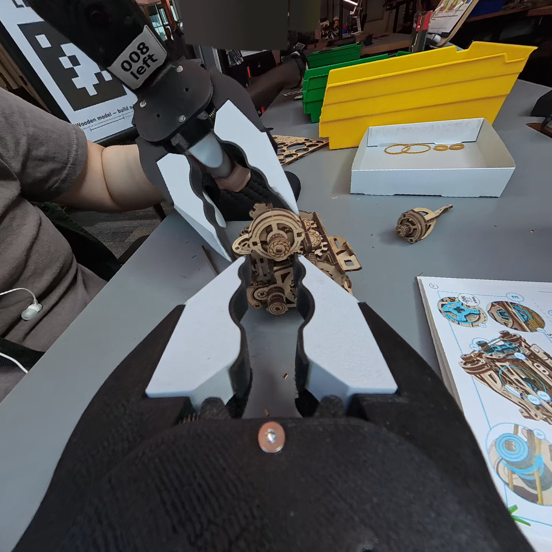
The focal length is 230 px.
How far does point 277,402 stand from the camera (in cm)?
15.6

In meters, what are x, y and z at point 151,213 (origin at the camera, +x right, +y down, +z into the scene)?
(-1.120, -0.563, 2.076)

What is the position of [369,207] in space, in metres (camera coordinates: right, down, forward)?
(0.120, -0.089, 0.299)

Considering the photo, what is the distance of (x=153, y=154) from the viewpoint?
0.19m

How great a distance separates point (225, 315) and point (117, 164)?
388 millimetres

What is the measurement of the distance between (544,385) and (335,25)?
4.77 metres

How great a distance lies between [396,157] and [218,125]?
1.083 ft

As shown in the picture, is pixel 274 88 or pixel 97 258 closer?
pixel 97 258

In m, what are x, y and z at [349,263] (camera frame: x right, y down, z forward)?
(0.070, -0.012, 0.219)

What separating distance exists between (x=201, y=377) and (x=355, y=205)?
0.30 m

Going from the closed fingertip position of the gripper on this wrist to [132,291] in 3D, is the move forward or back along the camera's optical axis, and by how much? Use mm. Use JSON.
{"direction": "forward", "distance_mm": 108}

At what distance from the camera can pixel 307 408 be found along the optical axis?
0.15m

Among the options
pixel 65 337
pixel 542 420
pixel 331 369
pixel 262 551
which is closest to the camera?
pixel 262 551

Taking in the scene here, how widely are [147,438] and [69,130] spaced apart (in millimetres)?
441

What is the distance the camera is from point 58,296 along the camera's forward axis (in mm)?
284

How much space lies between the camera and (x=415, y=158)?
37.2 cm

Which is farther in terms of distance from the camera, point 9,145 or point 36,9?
point 9,145

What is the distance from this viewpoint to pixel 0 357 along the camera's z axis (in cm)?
21.8

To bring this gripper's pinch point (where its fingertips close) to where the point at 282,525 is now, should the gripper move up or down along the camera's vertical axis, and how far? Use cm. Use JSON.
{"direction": "down", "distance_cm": 5.5}

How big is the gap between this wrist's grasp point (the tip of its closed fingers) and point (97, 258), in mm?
584

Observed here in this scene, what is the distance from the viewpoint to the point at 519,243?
0.22 m

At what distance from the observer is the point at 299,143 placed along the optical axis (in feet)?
1.67

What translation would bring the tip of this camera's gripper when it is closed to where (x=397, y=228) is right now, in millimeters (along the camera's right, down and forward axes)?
(125, -35, 82)

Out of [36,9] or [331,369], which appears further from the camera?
[36,9]

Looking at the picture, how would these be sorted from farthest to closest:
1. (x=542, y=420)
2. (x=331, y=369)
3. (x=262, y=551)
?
(x=542, y=420) > (x=331, y=369) > (x=262, y=551)

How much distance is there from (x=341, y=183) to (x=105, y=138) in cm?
68.4

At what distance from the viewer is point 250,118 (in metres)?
0.17
